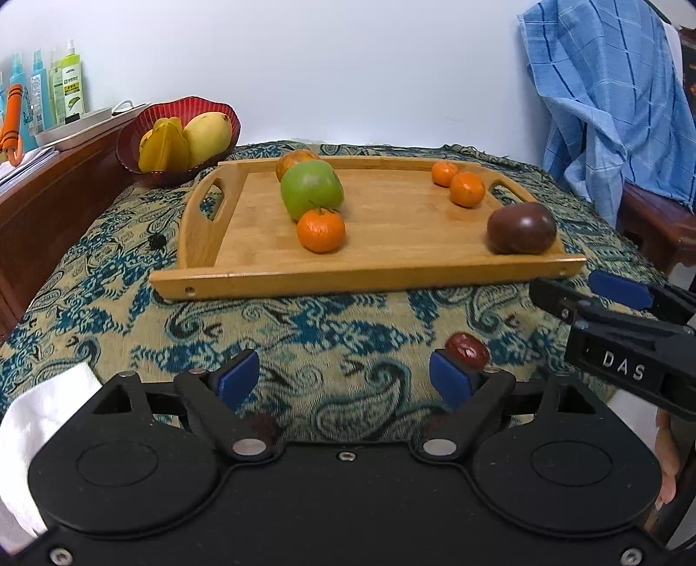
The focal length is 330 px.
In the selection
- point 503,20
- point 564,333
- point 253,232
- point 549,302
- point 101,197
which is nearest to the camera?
point 549,302

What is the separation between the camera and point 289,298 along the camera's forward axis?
0.789 feet

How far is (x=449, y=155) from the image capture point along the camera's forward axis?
600 mm

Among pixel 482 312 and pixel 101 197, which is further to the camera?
pixel 101 197

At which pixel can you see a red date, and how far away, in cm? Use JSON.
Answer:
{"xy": [468, 351], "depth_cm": 19.1}

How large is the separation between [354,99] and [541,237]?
1.822 feet

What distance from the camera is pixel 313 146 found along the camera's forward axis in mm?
495

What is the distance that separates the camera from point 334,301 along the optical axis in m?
0.241

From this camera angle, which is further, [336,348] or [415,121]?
[415,121]

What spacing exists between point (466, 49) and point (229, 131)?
1.838ft

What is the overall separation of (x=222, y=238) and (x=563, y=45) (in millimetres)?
872

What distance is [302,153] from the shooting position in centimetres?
33.9

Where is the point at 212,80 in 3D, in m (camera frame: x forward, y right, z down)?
(0.577, -0.292, -0.424)

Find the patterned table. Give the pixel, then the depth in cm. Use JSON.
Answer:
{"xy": [131, 279], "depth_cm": 25.5}

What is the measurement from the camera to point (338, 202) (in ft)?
0.944

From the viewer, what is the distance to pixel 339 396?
7.20 inches

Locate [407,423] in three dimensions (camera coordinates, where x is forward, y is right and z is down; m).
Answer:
(0.173, 0.035, 0.087)

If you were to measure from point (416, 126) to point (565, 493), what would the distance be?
2.518 ft

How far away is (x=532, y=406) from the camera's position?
0.086 m
